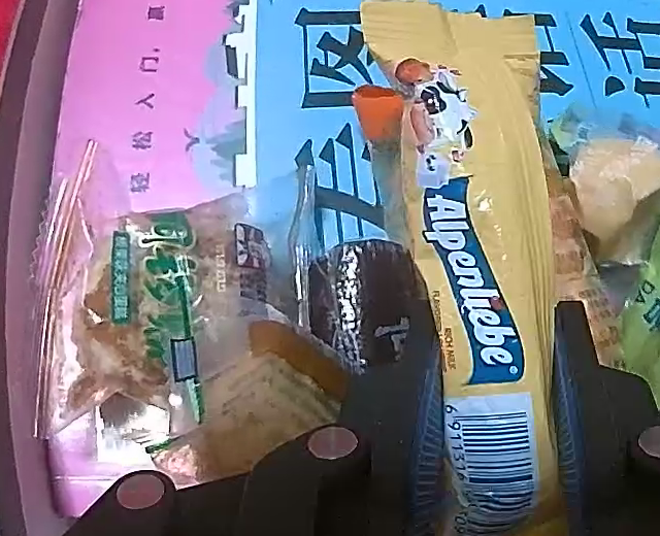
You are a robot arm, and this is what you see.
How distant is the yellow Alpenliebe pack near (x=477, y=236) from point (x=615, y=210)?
roughly 42 millimetres
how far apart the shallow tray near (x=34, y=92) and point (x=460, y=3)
I'd say 139 millimetres.
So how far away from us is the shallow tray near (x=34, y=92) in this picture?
The shallow tray near (x=34, y=92) sits about 160 millimetres away.
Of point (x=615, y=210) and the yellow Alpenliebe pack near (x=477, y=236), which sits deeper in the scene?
Point (x=615, y=210) is the more distant one.
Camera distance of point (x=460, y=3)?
It's roughly 196 millimetres from the lens.
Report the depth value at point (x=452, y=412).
I'd estimate 106 millimetres.
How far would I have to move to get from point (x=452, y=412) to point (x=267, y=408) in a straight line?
I'd say 31 millimetres.
